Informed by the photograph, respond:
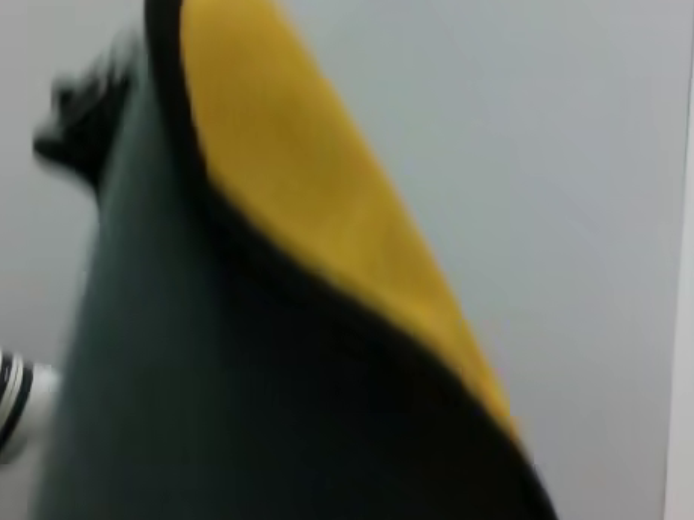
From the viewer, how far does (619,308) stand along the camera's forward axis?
90.5cm

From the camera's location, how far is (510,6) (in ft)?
2.915

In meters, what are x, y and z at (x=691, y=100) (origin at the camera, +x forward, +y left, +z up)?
(0.951, -0.353, 0.164)

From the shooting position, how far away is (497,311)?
86.3cm

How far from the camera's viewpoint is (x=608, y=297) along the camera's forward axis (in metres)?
0.902

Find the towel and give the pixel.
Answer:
[288,430]

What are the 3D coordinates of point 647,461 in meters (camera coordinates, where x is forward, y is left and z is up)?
(0.897, -0.290, -0.195)

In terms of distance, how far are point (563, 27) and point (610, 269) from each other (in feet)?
0.793

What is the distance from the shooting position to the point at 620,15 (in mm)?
924

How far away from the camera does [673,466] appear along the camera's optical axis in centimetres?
91.1

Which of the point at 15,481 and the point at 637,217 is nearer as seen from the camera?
the point at 15,481

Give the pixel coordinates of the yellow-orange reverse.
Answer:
(317, 219)

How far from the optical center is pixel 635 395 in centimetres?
90.1

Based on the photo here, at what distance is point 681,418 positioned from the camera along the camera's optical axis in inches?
35.82

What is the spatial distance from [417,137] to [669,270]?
0.971 ft

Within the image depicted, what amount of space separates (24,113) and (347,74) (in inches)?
11.24

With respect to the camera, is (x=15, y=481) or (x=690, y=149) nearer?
(x=15, y=481)

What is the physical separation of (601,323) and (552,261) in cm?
7.8
